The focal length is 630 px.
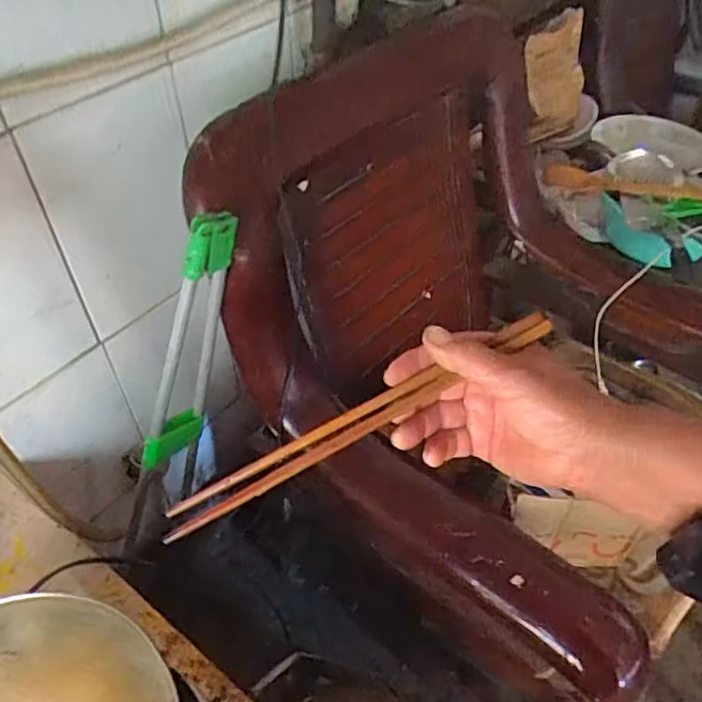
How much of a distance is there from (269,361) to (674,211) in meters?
0.763

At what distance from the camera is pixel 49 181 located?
0.698 m

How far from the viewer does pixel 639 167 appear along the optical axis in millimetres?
1223

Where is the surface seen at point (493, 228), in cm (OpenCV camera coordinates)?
(27.1, -23.2, 118.9)

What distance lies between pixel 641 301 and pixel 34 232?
948 millimetres

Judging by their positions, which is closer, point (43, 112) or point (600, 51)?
point (43, 112)

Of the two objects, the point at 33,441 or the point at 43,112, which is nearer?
the point at 43,112

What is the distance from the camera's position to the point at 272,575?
121.0 centimetres

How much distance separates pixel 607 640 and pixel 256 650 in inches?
28.74

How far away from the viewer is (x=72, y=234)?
0.746 meters

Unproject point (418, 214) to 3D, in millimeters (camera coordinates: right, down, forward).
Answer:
(123, -247, 1135)

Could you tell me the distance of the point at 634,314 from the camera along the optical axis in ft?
3.629

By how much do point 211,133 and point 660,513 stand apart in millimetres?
572

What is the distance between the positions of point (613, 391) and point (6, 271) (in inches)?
41.42

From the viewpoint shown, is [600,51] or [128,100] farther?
[600,51]

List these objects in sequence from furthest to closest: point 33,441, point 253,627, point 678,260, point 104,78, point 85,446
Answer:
point 253,627, point 678,260, point 85,446, point 33,441, point 104,78

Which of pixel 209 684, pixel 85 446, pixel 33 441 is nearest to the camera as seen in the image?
pixel 209 684

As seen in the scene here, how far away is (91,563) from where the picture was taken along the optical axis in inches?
27.24

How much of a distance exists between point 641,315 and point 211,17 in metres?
0.837

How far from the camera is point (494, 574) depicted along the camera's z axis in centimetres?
72.3

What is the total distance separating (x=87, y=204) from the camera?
753 mm

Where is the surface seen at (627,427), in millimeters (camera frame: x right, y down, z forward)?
(150, 42, 341)

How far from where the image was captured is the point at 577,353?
1282 millimetres
